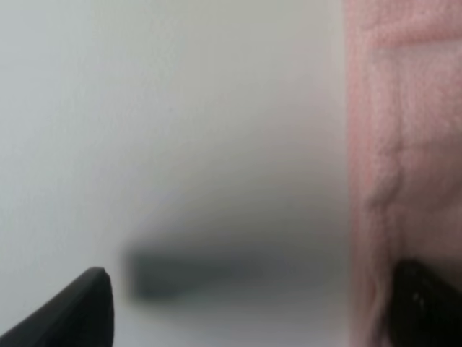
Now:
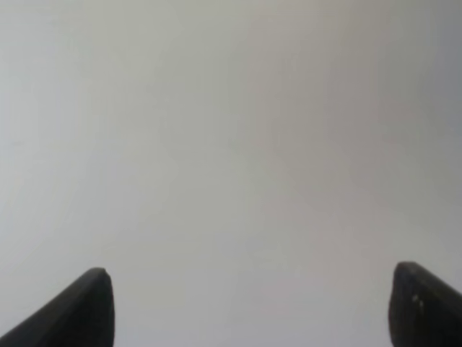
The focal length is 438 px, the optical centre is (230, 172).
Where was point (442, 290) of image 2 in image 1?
on the gripper
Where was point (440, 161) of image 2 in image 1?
out of view
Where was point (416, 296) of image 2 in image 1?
on the gripper
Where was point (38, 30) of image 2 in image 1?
out of view
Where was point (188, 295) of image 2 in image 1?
out of view
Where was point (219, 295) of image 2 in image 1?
out of view
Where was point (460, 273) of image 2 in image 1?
out of view
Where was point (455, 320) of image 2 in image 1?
on the gripper
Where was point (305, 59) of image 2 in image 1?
out of view
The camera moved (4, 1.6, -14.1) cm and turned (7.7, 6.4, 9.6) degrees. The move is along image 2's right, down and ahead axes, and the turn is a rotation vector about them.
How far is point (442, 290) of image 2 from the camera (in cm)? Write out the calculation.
Match in image 1: it moves with the camera, so can't triangulate
Depth ≈ 8.9 cm
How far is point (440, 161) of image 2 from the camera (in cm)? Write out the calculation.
Match in image 1: out of view, so can't triangulate
Depth ≈ 25.6 cm
